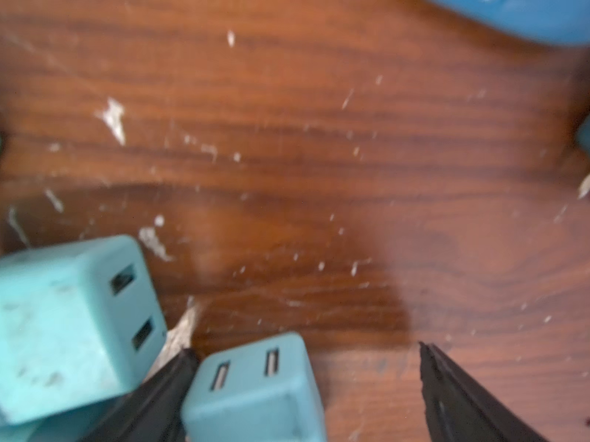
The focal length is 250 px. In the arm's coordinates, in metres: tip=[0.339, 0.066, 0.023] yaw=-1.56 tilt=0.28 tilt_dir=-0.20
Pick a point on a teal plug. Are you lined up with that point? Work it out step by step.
Teal plug: pixel (251, 399)
Where the gripper would land: (308, 365)
Gap right in the image: about -0.019 m
Gap up in the image: about 0.006 m (measured in the arm's xy plane; from this camera angle, the point appears below the landing spot)
Image right, in the arm's axes = (cos(yaw), sin(yaw)) = (cos(-1.56), sin(-1.56)) = (0.011, -1.000)
Image up, in the arm's axes = (-sin(yaw), cos(yaw)) = (1.000, 0.011)
Move = gap right * image right + gap up * image up = -0.019 * (0.011, -1.000) + 0.006 * (1.000, 0.011) = (0.006, 0.019) m
Target = tip + move = (0.339, 0.066) + (0.006, 0.019) = (0.345, 0.085) m
Length of the move = sqrt(0.006^2 + 0.019^2) = 0.01992 m
Lined up (within 0.02 m)? 0.01992 < 0.02, so yes
